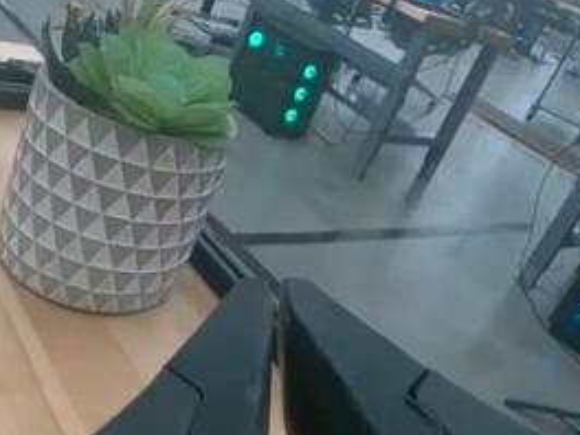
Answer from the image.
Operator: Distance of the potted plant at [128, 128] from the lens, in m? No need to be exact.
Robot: Depth: 0.40 meters.
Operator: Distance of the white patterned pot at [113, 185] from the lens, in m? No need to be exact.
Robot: Depth: 0.41 meters.
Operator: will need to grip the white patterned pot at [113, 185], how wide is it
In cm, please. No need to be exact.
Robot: Looks like 12 centimeters.
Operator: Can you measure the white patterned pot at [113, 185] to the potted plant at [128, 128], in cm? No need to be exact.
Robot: approx 4 centimeters
